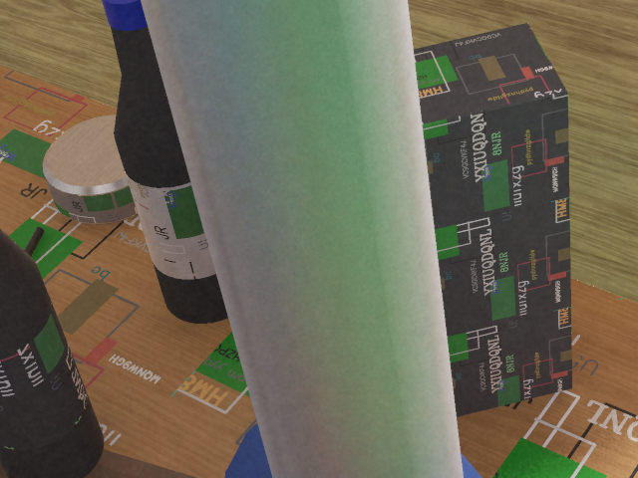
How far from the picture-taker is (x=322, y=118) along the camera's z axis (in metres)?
0.397

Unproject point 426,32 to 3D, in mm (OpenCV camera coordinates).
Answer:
(79, -152, 1002)

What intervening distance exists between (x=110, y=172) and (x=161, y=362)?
0.511 ft

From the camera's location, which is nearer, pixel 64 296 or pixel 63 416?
pixel 63 416

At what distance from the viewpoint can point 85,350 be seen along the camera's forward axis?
860 mm

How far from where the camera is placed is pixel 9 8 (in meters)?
1.327

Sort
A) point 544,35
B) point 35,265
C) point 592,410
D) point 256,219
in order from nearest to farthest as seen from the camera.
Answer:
point 256,219
point 35,265
point 592,410
point 544,35

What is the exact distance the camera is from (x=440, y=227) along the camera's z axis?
2.229 ft

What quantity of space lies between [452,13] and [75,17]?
17.22 inches

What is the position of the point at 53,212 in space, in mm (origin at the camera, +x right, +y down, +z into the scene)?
(-187, -19, 962)

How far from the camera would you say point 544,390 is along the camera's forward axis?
780mm

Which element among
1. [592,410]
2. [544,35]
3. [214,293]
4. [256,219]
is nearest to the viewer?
[256,219]

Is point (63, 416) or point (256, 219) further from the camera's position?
point (63, 416)

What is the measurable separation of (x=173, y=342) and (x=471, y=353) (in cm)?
20.5

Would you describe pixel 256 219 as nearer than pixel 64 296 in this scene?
Yes

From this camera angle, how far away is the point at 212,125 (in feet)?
1.329

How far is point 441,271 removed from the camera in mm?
700

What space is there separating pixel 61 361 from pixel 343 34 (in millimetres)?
401

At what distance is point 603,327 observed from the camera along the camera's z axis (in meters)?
0.815

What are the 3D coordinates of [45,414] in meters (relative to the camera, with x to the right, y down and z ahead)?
(-0.148, 0.095, 0.738)

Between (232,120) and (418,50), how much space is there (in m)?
0.295

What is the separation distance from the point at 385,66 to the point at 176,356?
0.474 metres

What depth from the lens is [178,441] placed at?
79.6cm
